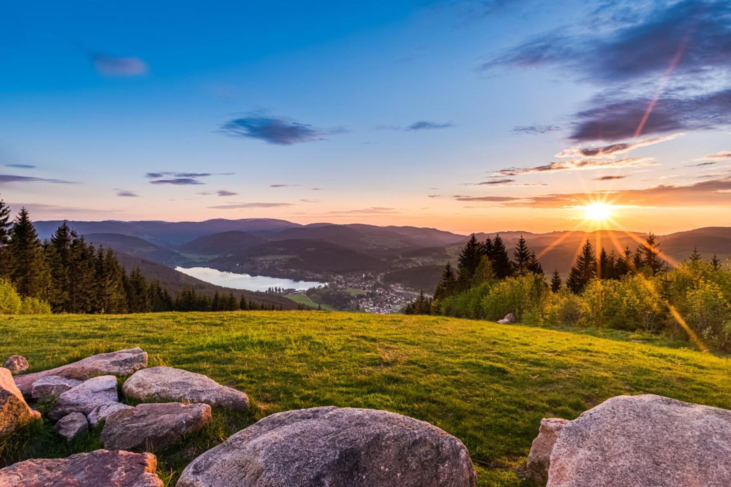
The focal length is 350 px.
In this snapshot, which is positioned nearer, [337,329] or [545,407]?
[545,407]

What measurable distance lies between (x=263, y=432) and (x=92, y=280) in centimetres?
7951

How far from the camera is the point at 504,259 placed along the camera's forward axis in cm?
7325

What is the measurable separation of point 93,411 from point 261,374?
16.3 ft

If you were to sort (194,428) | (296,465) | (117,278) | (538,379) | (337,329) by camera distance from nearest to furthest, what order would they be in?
(296,465), (194,428), (538,379), (337,329), (117,278)

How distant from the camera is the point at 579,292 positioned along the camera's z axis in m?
68.5

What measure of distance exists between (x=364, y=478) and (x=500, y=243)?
74886mm

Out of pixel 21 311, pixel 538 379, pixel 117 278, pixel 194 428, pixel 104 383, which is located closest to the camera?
pixel 194 428

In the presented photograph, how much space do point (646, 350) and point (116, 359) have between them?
2570 centimetres

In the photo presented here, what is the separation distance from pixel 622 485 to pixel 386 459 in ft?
11.4

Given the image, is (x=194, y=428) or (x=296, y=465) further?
(x=194, y=428)

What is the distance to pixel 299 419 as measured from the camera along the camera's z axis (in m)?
6.79

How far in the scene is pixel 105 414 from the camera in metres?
7.80

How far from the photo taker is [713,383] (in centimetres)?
1388

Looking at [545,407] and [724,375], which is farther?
[724,375]

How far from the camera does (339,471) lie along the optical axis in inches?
205

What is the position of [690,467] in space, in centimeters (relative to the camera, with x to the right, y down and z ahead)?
(487, 335, 525)

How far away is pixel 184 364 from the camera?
1291cm

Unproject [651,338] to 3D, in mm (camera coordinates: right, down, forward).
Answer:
(20778, 6939, 25516)

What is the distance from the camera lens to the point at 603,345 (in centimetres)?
2086

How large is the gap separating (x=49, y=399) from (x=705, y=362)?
1020 inches

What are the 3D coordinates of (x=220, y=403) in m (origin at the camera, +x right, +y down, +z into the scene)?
(-3.61, 3.97, 8.71)

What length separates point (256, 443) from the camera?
5758mm
